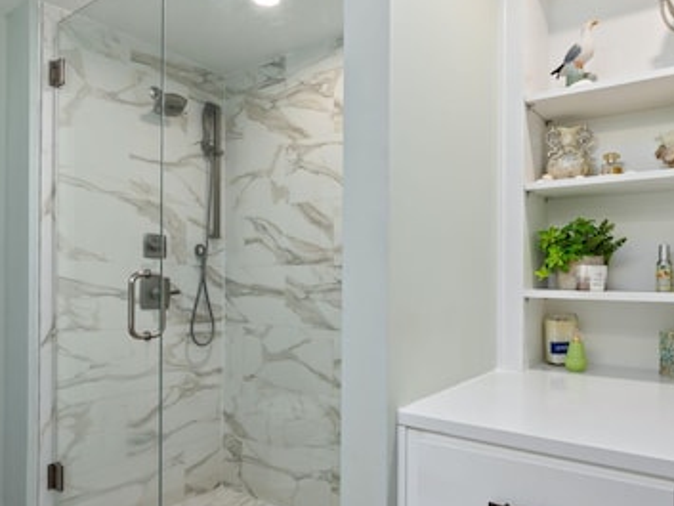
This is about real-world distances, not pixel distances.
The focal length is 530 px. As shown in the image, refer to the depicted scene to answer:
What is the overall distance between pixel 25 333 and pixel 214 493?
1.00 meters

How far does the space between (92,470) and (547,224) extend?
6.38 ft

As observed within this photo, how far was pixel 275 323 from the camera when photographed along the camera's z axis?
1.82 metres

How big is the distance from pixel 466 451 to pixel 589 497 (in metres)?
0.22

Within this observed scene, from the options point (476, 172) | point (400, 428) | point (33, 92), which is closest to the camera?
point (400, 428)

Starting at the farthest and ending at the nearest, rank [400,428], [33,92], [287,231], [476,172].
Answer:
[33,92]
[287,231]
[476,172]
[400,428]

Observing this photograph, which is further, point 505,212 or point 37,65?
point 37,65

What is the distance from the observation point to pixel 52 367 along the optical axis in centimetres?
227

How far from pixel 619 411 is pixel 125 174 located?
187cm

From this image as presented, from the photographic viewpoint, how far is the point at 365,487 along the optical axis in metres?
1.10

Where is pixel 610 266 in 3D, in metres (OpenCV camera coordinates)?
(0.82, 0.04, 1.51)

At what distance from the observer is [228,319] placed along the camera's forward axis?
1966 millimetres

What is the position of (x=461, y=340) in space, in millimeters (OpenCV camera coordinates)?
(317, 218, 1311)

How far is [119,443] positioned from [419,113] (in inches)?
68.6

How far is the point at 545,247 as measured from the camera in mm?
1488

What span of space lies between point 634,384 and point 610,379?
0.26ft

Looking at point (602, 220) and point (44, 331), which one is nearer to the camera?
point (602, 220)

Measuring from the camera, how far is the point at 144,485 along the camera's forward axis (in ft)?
6.70

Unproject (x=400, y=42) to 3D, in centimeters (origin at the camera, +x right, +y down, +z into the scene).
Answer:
(14, -44, 107)

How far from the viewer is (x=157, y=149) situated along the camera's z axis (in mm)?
2043

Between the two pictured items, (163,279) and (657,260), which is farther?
(163,279)

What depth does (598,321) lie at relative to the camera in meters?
1.53

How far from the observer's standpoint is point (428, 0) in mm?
1154
